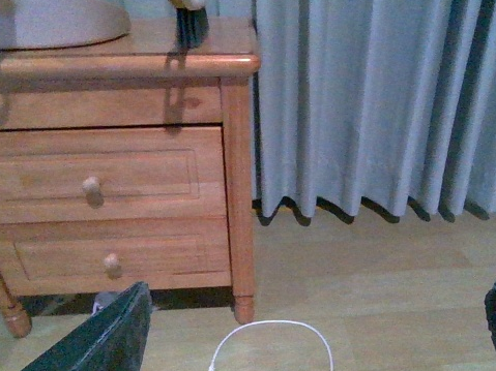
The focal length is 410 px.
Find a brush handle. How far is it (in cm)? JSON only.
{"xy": [183, 1], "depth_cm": 54.8}
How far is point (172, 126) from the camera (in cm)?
57.5
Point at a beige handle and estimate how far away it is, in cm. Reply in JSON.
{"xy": [91, 187], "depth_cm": 58.1}
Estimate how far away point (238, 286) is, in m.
0.709
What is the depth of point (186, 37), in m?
0.592
